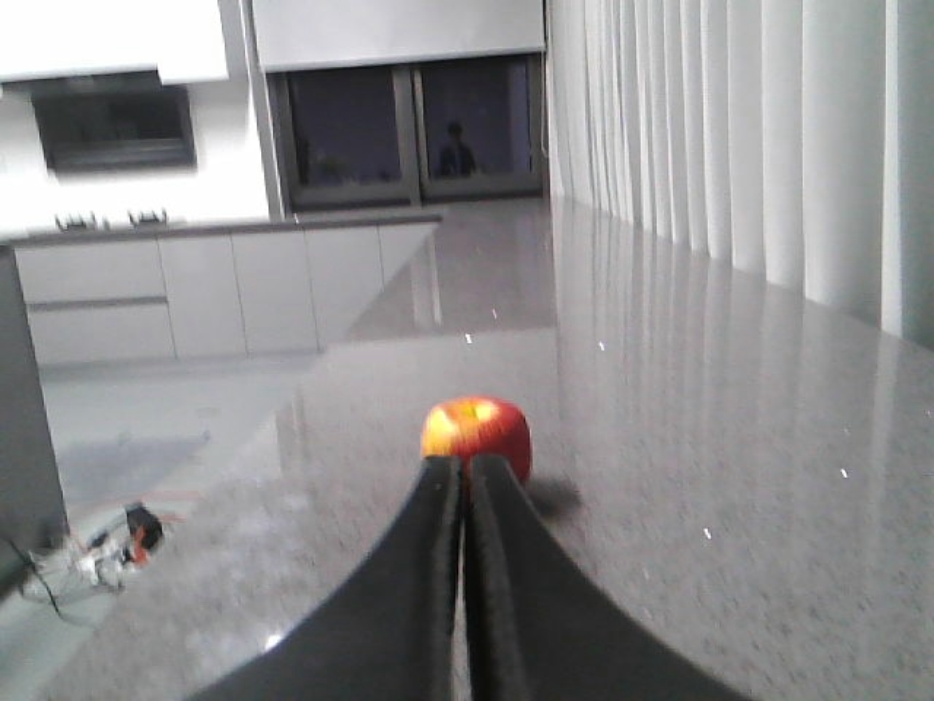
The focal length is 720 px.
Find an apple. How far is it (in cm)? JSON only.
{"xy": [479, 431], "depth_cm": 43.8}
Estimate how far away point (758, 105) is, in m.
1.199
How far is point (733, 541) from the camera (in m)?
0.404
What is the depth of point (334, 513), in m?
0.474
